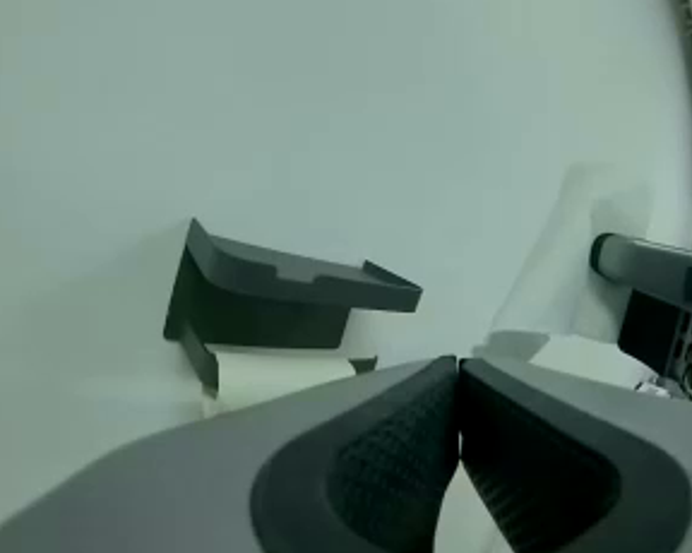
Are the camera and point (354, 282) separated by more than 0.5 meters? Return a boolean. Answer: false
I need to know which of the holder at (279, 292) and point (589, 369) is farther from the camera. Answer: point (589, 369)
